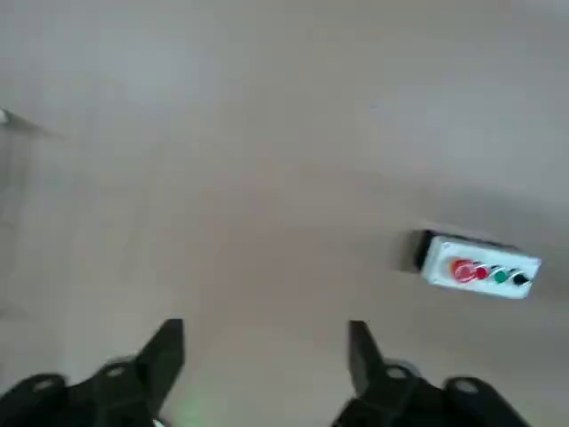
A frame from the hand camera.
* **distance between the surface at (204, 59) and the surface at (221, 334):** 0.457 meters
* **lens-to-surface at (205, 305) distance:** 0.603 meters
* **lens-to-surface at (447, 378) distance:** 0.673 meters
* **estimated depth of the surface at (49, 84):** 0.493 meters
* **the surface at (374, 249) depth from viewpoint:** 0.591 meters
* **the surface at (511, 201) distance from the surface at (49, 84):** 0.748 meters
* **camera-nearest of the surface at (204, 59) and the surface at (511, 201):** The surface at (204, 59)
